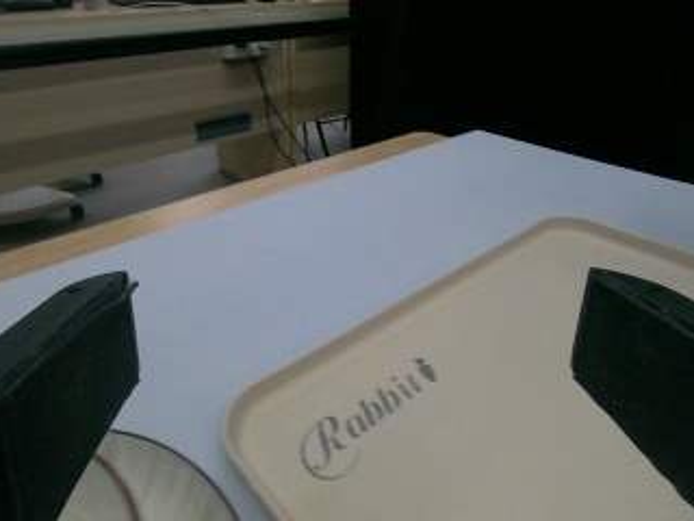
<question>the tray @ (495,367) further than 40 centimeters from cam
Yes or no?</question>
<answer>No.</answer>
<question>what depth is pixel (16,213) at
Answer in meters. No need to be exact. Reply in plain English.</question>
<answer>The camera is separated from pixel (16,213) by 1.48 meters.</answer>
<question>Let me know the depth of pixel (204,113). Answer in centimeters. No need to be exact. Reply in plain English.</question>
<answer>The camera sees pixel (204,113) at a depth of 144 centimeters.</answer>
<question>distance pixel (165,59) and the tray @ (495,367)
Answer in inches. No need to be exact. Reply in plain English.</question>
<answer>Pixel (165,59) and the tray @ (495,367) are 52 inches apart.</answer>
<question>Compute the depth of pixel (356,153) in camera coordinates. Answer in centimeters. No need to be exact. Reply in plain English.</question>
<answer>The camera is separated from pixel (356,153) by 68 centimeters.</answer>
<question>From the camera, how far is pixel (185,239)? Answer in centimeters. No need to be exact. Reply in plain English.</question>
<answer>Pixel (185,239) is at a depth of 41 centimeters.</answer>
